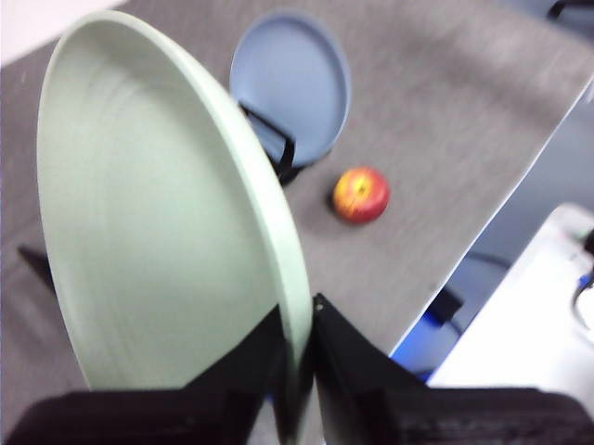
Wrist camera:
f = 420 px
Find a green plate and give the pixel.
Answer: <159, 222>
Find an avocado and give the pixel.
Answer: No avocado visible.
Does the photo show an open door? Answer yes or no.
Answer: No.
Please tell me the depth of the spot at pixel <181, 27> as seen from the camera. Roughly is fine. Write numbers in words.
Answer: Thirty inches.
